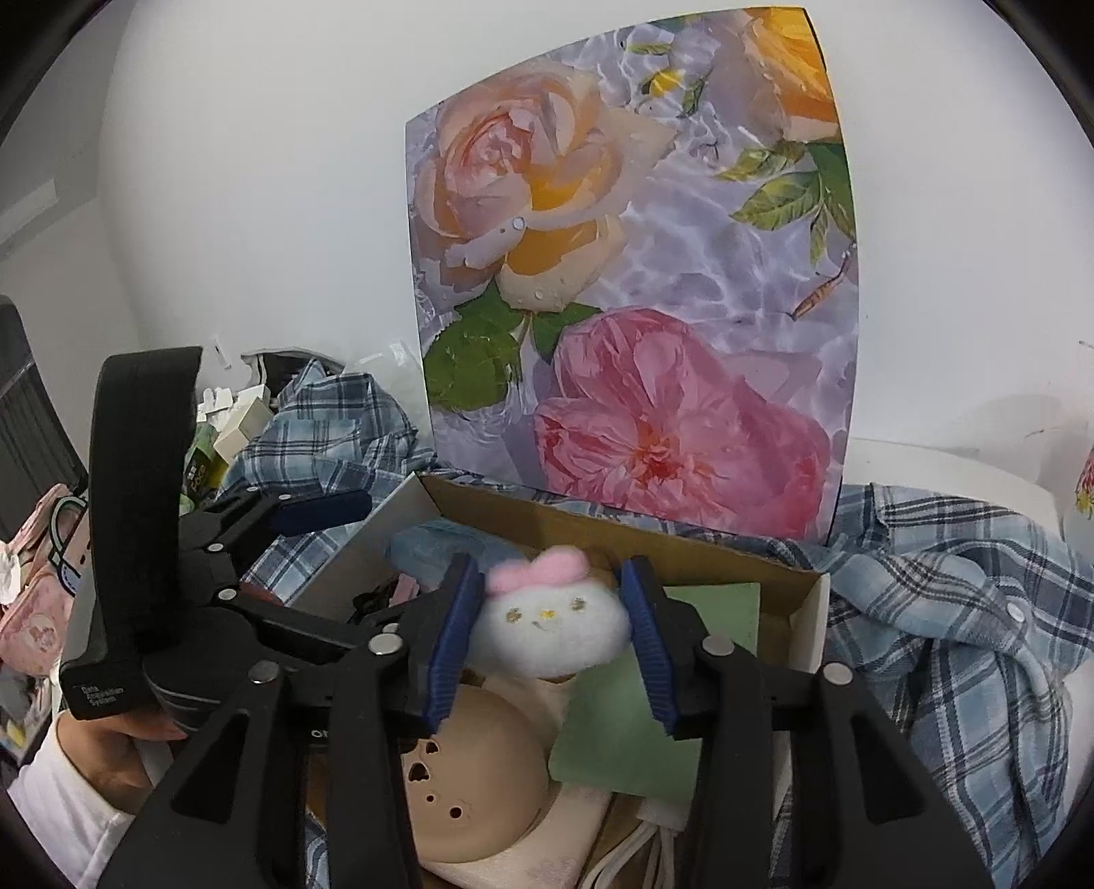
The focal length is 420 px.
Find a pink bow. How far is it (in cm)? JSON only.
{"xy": [560, 566], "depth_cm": 10.7}
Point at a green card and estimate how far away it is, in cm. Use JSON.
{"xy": [613, 745], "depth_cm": 12.6}
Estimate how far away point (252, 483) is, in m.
0.325
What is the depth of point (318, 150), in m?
0.322
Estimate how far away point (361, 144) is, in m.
0.300
